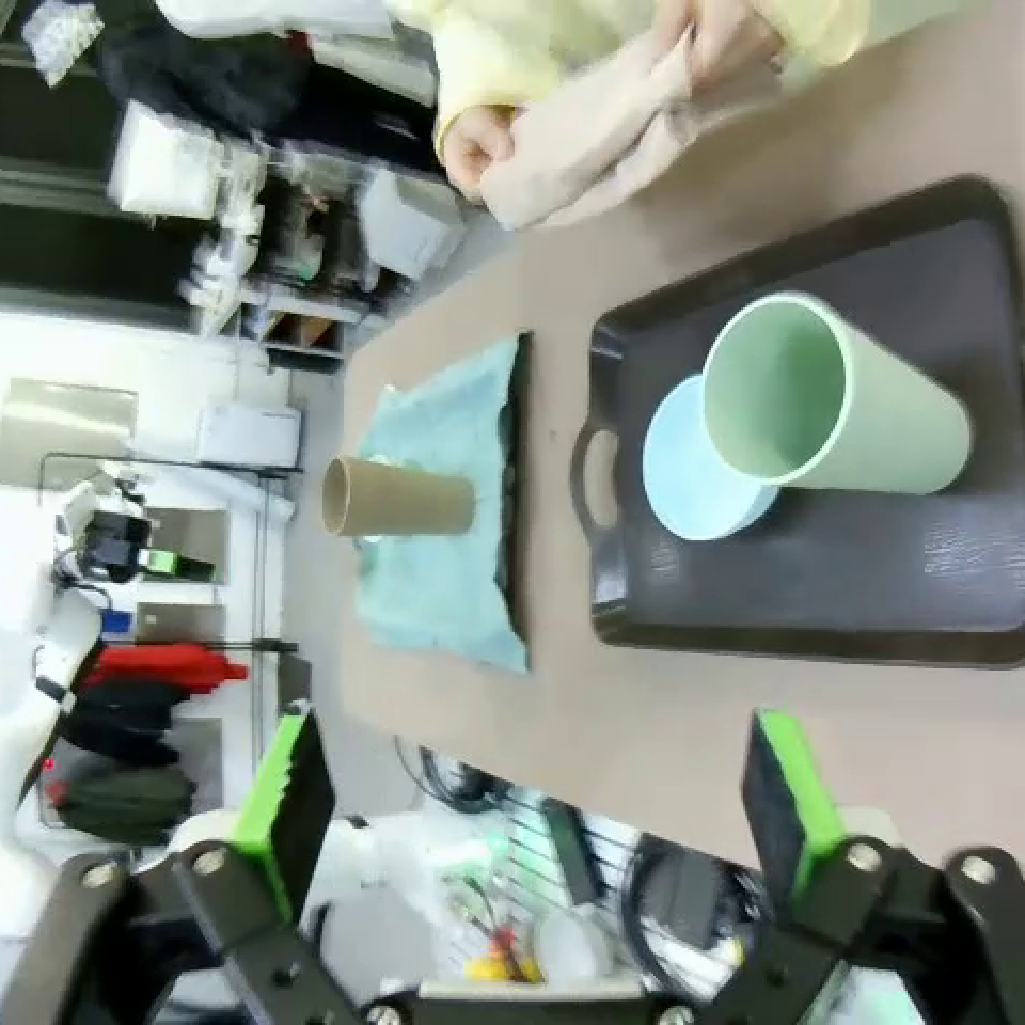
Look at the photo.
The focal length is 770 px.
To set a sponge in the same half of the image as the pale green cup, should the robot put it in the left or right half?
Right

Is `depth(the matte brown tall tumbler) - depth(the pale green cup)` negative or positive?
Positive

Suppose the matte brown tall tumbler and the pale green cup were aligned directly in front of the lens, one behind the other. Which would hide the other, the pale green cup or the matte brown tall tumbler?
The pale green cup

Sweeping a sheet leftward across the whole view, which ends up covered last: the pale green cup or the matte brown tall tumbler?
The matte brown tall tumbler

